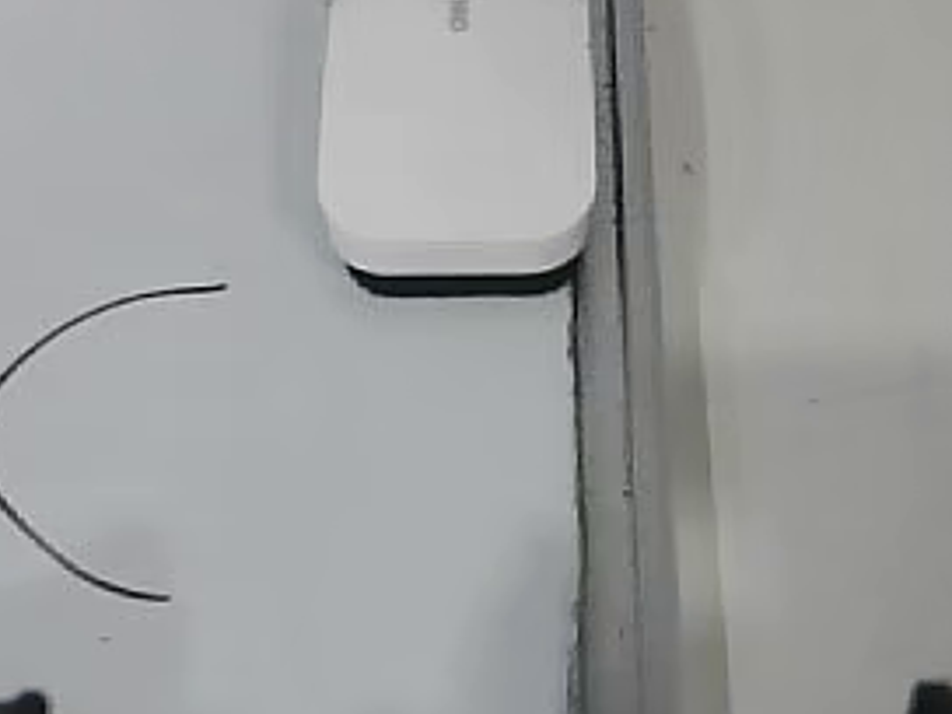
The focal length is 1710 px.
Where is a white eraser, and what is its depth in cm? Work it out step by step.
Position in the image: (456, 92)
Opposite edges: (323, 78), (589, 69)
Size in pixels = sqrt((589 - 323)^2 + (78 - 69)^2) = 266 px
True size: about 5.9 cm
Depth = focal length * true size / size in pixels = 1710 * 5.9 / 266 = 37.9 cm
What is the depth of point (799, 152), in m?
0.417
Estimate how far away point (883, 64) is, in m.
0.437
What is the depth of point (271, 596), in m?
0.338
